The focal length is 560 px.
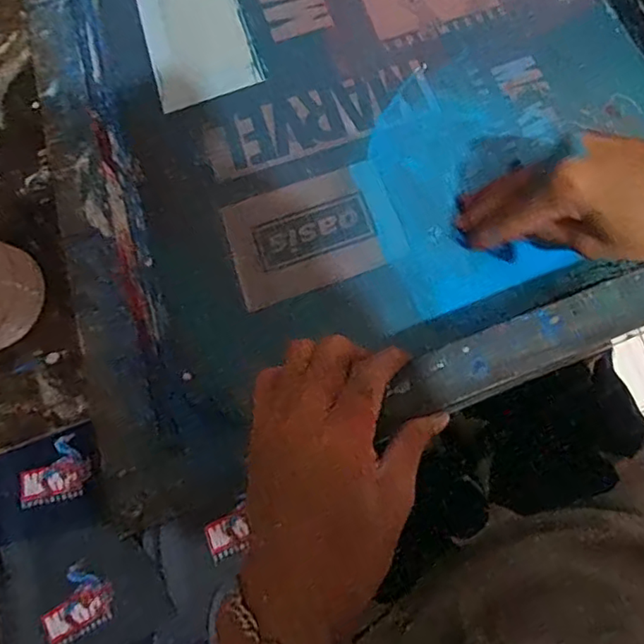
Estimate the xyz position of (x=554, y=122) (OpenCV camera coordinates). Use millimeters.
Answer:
(170, -146, 369)

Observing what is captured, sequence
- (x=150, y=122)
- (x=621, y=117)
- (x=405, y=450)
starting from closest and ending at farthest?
(x=405, y=450) < (x=621, y=117) < (x=150, y=122)

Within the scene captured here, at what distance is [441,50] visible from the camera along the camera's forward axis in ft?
1.308

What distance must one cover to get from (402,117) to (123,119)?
0.203 metres

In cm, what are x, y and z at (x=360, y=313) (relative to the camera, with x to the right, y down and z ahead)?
(2.9, -0.9, 36.2)

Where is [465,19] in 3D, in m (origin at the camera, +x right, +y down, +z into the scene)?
(0.116, -0.242, 0.402)

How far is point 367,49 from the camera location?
1.345 feet

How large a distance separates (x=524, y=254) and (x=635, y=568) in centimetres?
24.7

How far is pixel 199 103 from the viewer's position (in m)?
0.422

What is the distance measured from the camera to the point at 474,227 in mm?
348

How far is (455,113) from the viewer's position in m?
0.384

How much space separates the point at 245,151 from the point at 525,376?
250mm

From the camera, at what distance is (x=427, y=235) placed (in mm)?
365

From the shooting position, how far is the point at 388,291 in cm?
36.2

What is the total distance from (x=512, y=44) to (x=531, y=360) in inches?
10.03

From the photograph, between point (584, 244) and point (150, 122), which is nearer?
point (584, 244)

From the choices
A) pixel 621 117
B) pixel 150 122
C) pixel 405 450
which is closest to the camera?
pixel 405 450

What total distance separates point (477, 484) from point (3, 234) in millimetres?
421

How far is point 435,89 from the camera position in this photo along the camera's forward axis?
39.1cm

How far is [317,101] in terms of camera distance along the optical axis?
405 mm

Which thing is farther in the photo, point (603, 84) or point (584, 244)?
point (603, 84)

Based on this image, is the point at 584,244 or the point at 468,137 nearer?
the point at 584,244

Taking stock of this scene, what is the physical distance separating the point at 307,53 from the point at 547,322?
0.277m
